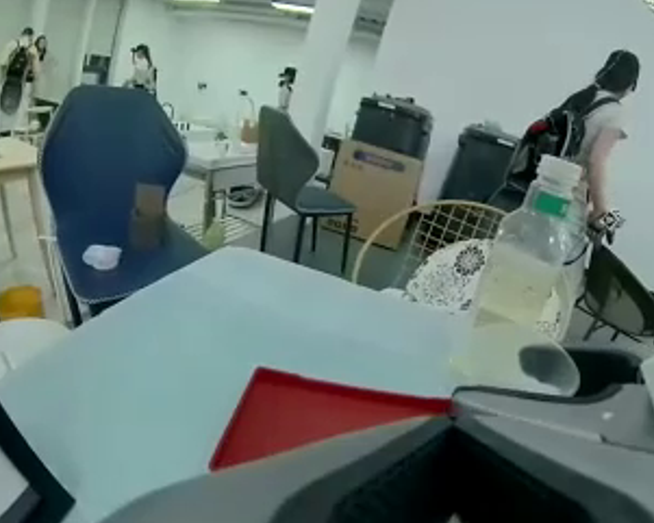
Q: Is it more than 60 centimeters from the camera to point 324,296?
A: no
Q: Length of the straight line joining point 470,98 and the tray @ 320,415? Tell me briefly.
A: The distance is about 295 centimeters.
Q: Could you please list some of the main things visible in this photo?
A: Chairs, tables, a bottle, a cardboard box, people, a flat red object
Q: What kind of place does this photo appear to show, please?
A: An indoor room with white walls, tables and chairs
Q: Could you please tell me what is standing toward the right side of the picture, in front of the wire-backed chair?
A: It is a clear plastic bottle with a white cap and a green band around its neck.
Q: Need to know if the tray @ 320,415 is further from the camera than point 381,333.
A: no
